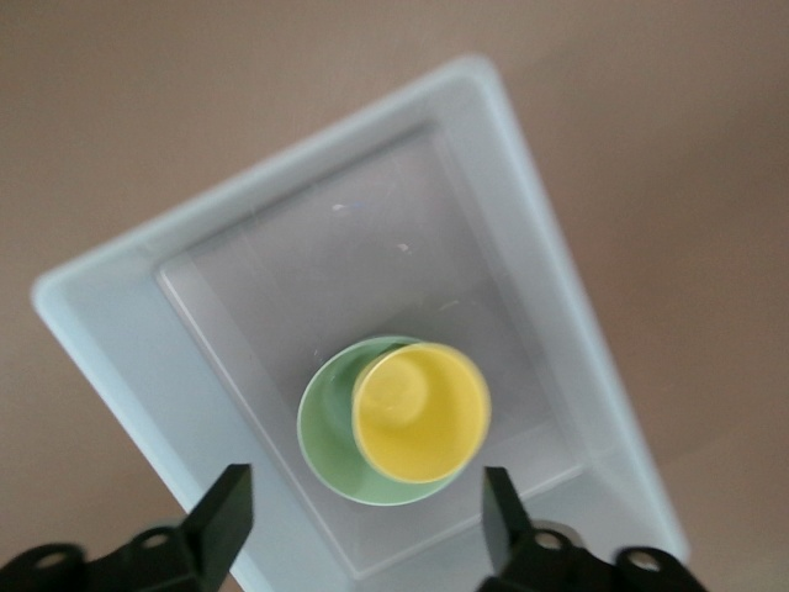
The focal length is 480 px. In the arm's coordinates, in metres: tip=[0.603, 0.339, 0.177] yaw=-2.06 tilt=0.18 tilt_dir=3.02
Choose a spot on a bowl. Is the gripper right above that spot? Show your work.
Bowl: at (323, 432)
Going straight down, the gripper lands at: (367, 324)
Offset right in the image ≈ -0.034 m
Offset up in the image ≈ -0.071 m
Image right, in the arm's axes = (cos(yaw), sin(yaw)) = (cos(-2.06), sin(-2.06)) = (-0.470, -0.883)
Image up, in the arm's axes = (-sin(yaw), cos(yaw)) = (0.883, -0.470)
Move = offset right × image right + offset up × image up = -0.034 × (-0.470, -0.883) + (-0.071) × (0.883, -0.470) = (-0.047, 0.063) m
New position = tip + move = (0.603, 0.339) + (-0.047, 0.063) = (0.556, 0.402) m
Length of the move = √((-0.047)² + 0.063²) = 0.079 m
Lined up (within 0.02 m)? 0.079 ≥ 0.02, so no
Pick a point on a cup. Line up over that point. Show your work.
Cup: at (422, 411)
Going straight down, the gripper lands at: (367, 324)
Offset right in the image ≈ 0.036 m
Offset up in the image ≈ -0.055 m
Image right, in the arm's axes = (cos(yaw), sin(yaw)) = (cos(-2.06), sin(-2.06)) = (-0.470, -0.883)
Image up, in the arm's axes = (-sin(yaw), cos(yaw)) = (0.883, -0.470)
Move = offset right × image right + offset up × image up = 0.036 × (-0.470, -0.883) + (-0.055) × (0.883, -0.470) = (-0.065, -0.006) m
New position = tip + move = (0.603, 0.339) + (-0.065, -0.006) = (0.538, 0.333) m
Length of the move = √((-0.065)² + (-0.006)²) = 0.065 m
Lined up before the move (within 0.02 m)? 0.065 ≥ 0.02, so no
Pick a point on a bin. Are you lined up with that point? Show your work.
Bin: at (125, 321)
Going straight down, the gripper lands at: (367, 324)
Offset right in the image ≈ -0.137 m
Offset up in the image ≈ 0.027 m
Image right, in the arm's axes = (cos(yaw), sin(yaw)) = (cos(-2.06), sin(-2.06)) = (-0.470, -0.883)
Image up, in the arm's axes = (-sin(yaw), cos(yaw)) = (0.883, -0.470)
Move = offset right × image right + offset up × image up = -0.137 × (-0.470, -0.883) + 0.027 × (0.883, -0.470) = (0.088, 0.108) m
New position = tip + move = (0.603, 0.339) + (0.088, 0.108) = (0.691, 0.447) m
Length of the move = √(0.088² + 0.108²) = 0.139 m
Lined up (within 0.02 m)? 0.139 ≥ 0.02, so no
